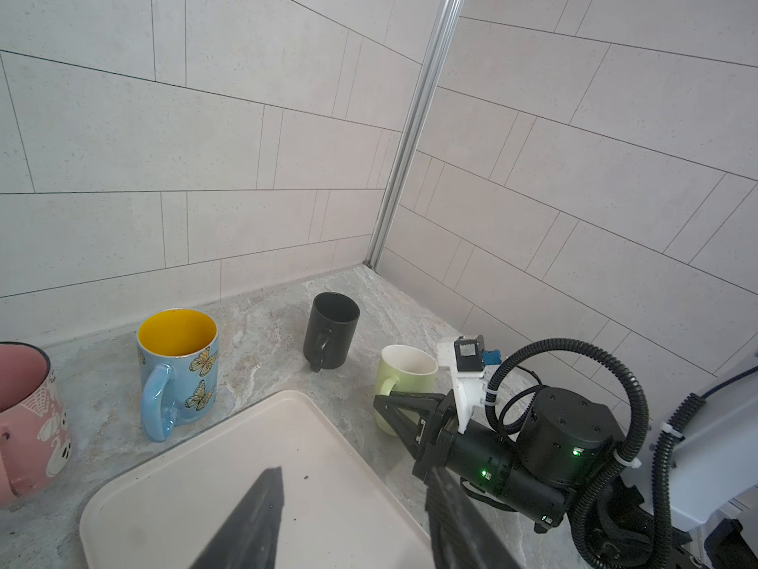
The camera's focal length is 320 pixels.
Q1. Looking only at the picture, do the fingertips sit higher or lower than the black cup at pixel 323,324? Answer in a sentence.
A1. The fingertips are lower in the picture.

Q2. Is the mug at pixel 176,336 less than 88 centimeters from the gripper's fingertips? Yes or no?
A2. yes

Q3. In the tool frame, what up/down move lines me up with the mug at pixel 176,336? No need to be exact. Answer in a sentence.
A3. For the arm to point straight at the mug at pixel 176,336, its up/down shift in the tool frame is 13 centimeters down.

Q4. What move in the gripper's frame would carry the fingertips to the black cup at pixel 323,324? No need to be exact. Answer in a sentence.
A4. The TCP reaches the black cup at pixel 323,324 after a tool-frame translation of 4 centimeters to the left, 17 centimeters down and 37 centimeters forward.

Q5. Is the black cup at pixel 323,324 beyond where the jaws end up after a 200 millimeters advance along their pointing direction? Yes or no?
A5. yes

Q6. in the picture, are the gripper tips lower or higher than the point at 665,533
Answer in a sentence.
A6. The gripper tips are higher in the picture.

